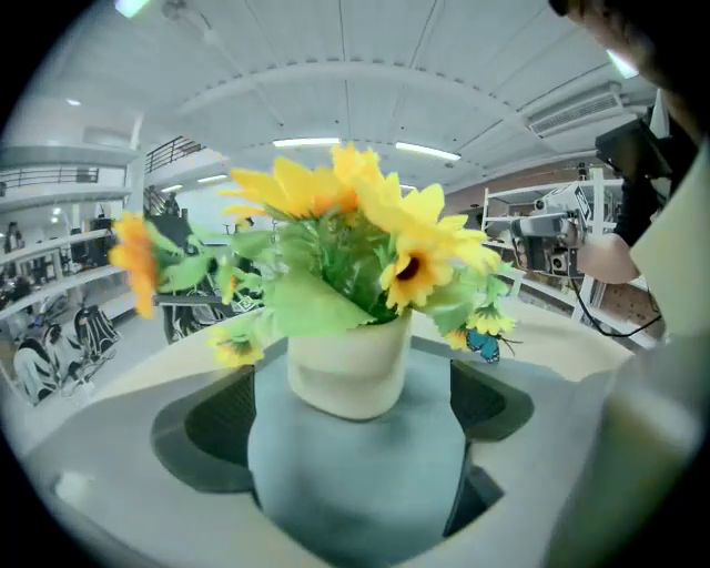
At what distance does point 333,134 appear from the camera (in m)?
2.691

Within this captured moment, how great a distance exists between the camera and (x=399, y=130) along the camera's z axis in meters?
2.374

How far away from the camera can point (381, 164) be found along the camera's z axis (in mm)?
3880

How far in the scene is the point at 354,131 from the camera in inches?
100.67
